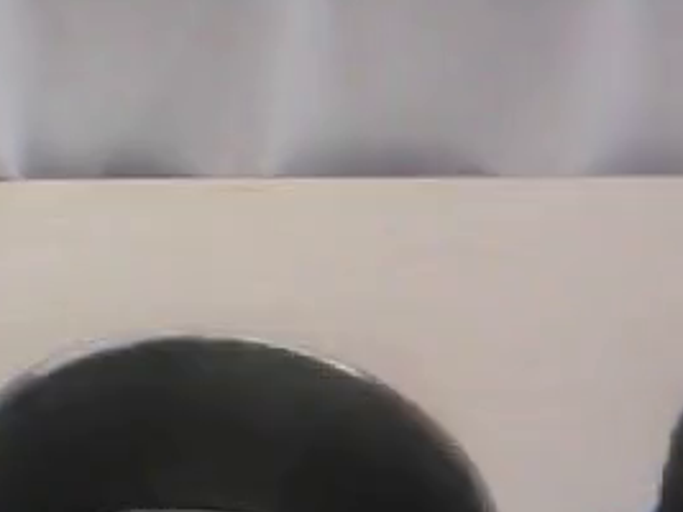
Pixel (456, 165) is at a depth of 635 millimeters.
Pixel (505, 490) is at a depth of 442 millimeters.
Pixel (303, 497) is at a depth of 250 millimeters.
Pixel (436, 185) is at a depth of 634 millimeters.
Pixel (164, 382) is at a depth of 241 millimeters.
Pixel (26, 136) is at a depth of 564 millimeters.
